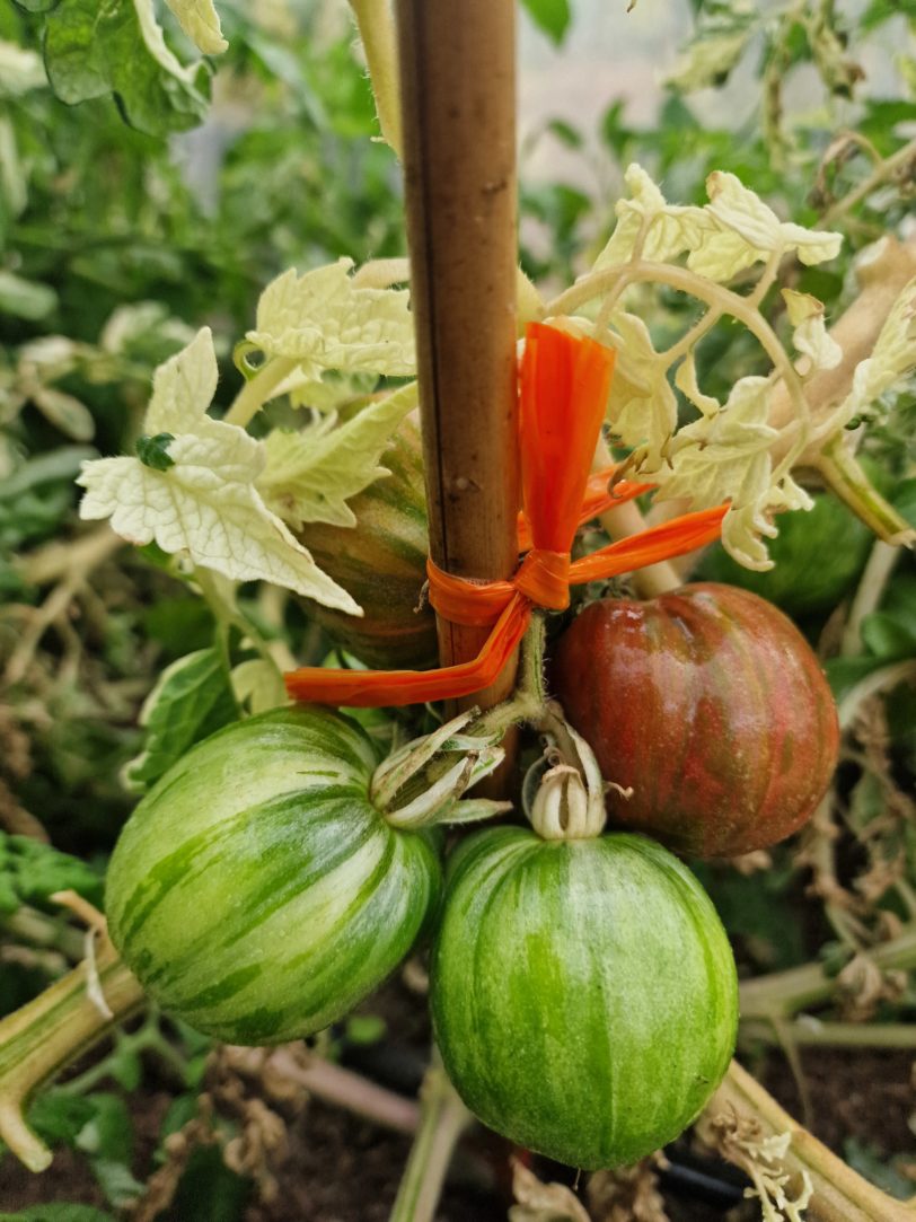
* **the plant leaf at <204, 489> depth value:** 269 mm
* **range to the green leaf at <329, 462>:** 284 mm
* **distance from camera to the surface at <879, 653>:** 367 mm
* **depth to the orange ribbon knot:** 266 mm
